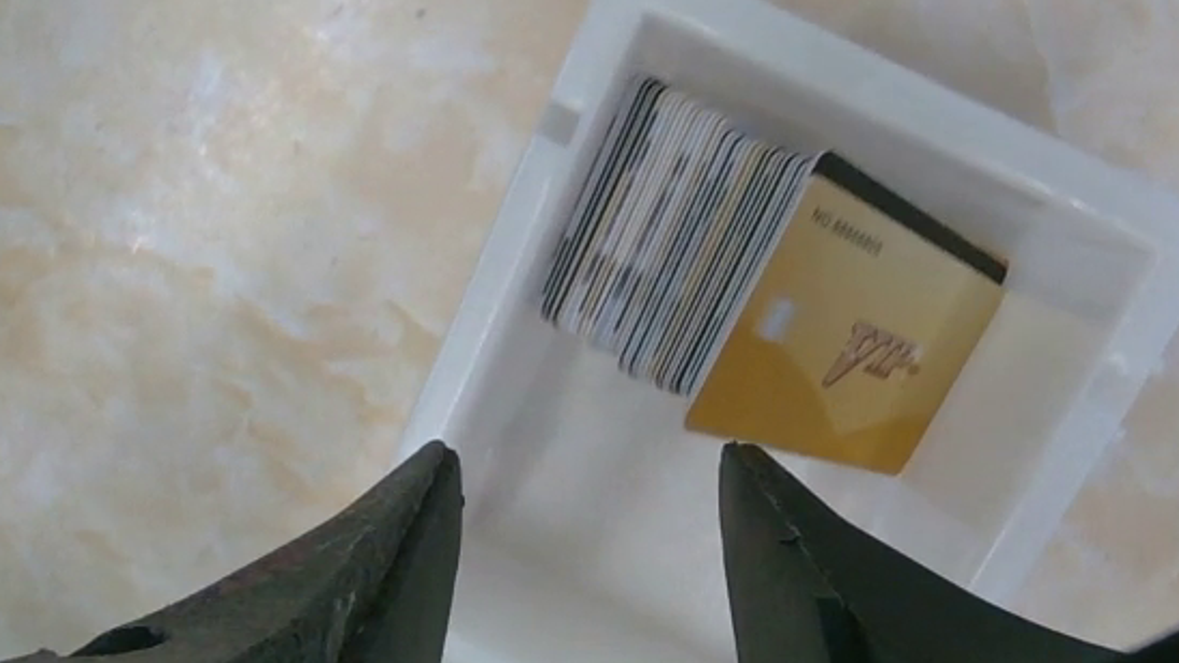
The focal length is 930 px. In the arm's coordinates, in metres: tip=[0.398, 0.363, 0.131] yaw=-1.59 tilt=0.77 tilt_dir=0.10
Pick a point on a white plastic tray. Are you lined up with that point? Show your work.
White plastic tray: at (588, 644)
Going straight down, the gripper lands at: (647, 361)
Offset right in the image ≈ -0.015 m
Offset up in the image ≈ -0.074 m
Image right, in the arm's axes = (cos(yaw), sin(yaw)) = (cos(-1.59), sin(-1.59)) = (-0.019, -1.000)
Image up, in the arm's axes = (-sin(yaw), cos(yaw)) = (1.000, -0.019)
Move = offset right × image right + offset up × image up = -0.015 × (-0.019, -1.000) + (-0.074) × (1.000, -0.019) = (-0.074, 0.016) m
Goal = tip + move = (0.398, 0.363) + (-0.074, 0.016) = (0.324, 0.379) m
Length of the move = √((-0.074)² + 0.016²) = 0.076 m
Lined up (within 0.02 m)? 0.076 ≥ 0.02, so no
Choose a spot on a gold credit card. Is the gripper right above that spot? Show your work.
Gold credit card: at (874, 300)
Going straight down, the gripper lands at: (647, 361)
Offset right in the image ≈ 0.052 m
Offset up in the image ≈ 0.022 m
Image right, in the arm's axes = (cos(yaw), sin(yaw)) = (cos(-1.59), sin(-1.59)) = (-0.019, -1.000)
Image up, in the arm's axes = (-sin(yaw), cos(yaw)) = (1.000, -0.019)
Move = offset right × image right + offset up × image up = 0.052 × (-0.019, -1.000) + 0.022 × (1.000, -0.019) = (0.021, -0.052) m
Goal = tip + move = (0.398, 0.363) + (0.021, -0.052) = (0.419, 0.311) m
Length of the move = √(0.021² + (-0.052)²) = 0.056 m
Lined up (within 0.02 m)? 0.056 ≥ 0.02, so no
